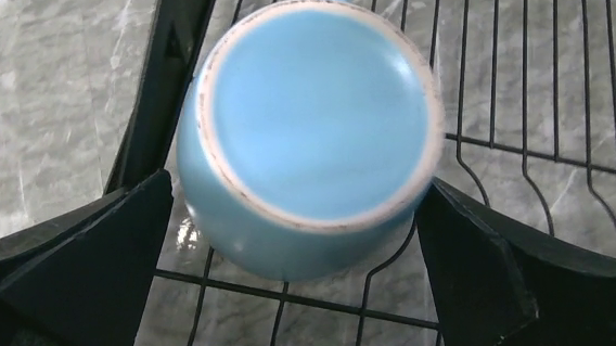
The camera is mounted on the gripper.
Which side of the black dish rack at [557, 157] is the light blue cup at [313, 128] on in the image, left or right? Format: JSON
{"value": "left"}

Which way does the light blue cup at [313, 128] need to move relative to the camera to reach the black dish rack at [557, 157], farther or closer? Format: JSON
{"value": "farther"}

